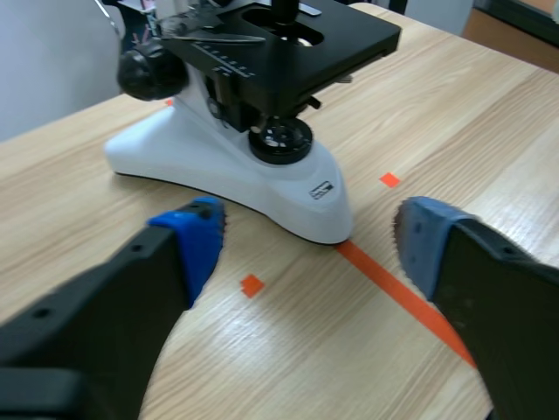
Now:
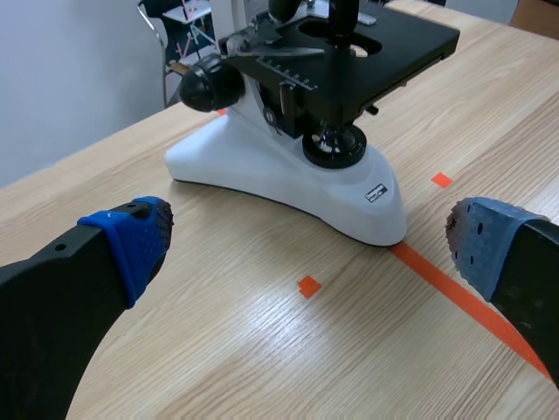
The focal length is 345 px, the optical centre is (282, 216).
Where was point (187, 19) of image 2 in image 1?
[144, 9]
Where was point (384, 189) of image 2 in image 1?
[330, 186]
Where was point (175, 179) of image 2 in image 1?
[116, 172]
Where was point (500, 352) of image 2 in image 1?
[438, 349]
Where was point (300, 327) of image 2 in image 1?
[240, 328]
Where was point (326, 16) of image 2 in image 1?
[269, 3]
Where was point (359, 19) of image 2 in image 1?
[302, 9]
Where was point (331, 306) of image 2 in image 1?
[274, 306]
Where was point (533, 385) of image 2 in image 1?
[466, 380]
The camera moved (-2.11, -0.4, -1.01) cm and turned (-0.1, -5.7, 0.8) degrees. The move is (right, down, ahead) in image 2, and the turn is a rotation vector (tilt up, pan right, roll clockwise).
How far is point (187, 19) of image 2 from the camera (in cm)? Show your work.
Same point in image 1: (144, 9)
Lens distortion: small
With the camera's turn undone = (144, 9) rotated by (0.1, 5.7, -0.8) degrees = (180, 17)
Disparity in x = 180 - 187 = -7 px, too small to triangulate
Estimated depth: about 108.1 cm
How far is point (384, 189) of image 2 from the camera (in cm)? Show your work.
Same point in image 1: (330, 186)
Lens distortion: small
With the camera's turn undone = (330, 186) rotated by (0.1, 5.7, -0.8) degrees = (365, 184)
Disparity in x = 365 - 384 = -19 px
Pixels from centre = 365 - 282 = 83 px
Depth = (focal length * move right - pixels from centre * move ahead) / disparity = (345 * (-2.11) - 83 * (-1.01)) / (-19) = (-727.95 - (-83.83)) / (-19) = -644.12 / (-19) = 33.9 cm
